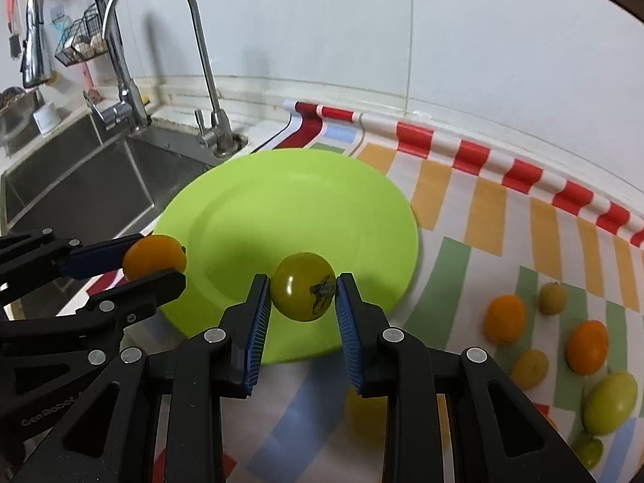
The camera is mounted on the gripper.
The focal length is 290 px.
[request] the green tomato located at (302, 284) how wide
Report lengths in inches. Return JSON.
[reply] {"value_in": 1.1}
